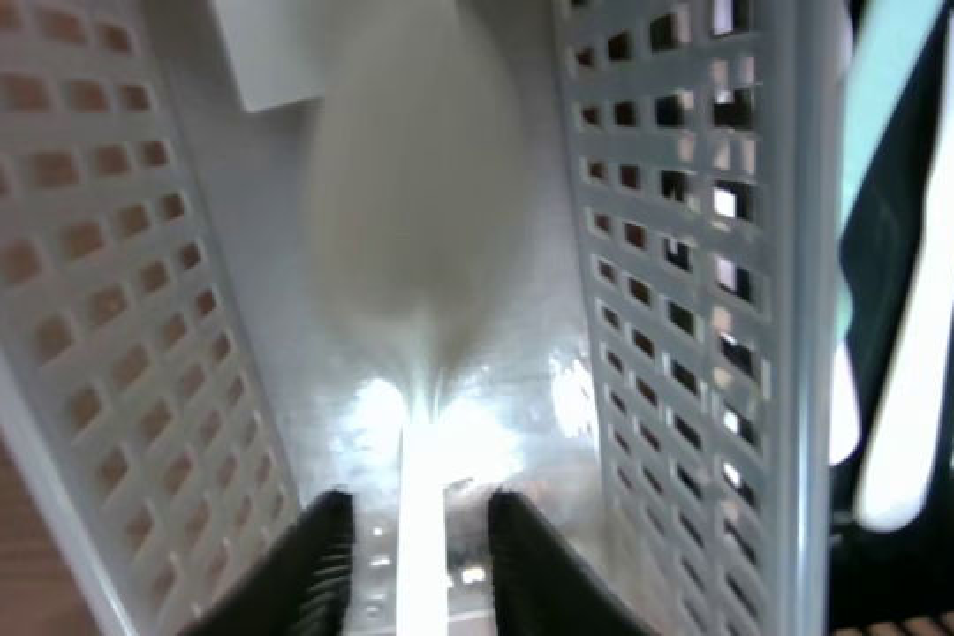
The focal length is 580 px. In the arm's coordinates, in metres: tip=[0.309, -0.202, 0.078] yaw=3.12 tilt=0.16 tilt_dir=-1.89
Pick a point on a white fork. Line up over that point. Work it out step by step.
White fork: pixel (894, 479)
Spot straight below the gripper: (398, 344)
Error right in the picture ≈ 0.165 m
Error up in the picture ≈ -0.044 m
Picture right, in the arm's axes = (cos(yaw), sin(yaw)) = (cos(3.12), sin(3.12)) = (-1.000, 0.022)
Picture up, in the arm's axes = (-sin(yaw), cos(yaw)) = (-0.022, -1.000)
Move = error right × picture right + error up × picture up = 0.165 × (-1.000, 0.022) + (-0.044) × (-0.022, -1.000) = (-0.164, 0.048) m
New position = tip + move = (0.309, -0.202) + (-0.164, 0.048) = (0.145, -0.154) m
Distance to move = √((-0.164)² + 0.048²) = 0.171 m
Lined up to begin with (within 0.02 m)? 0.171 ≥ 0.02, so no
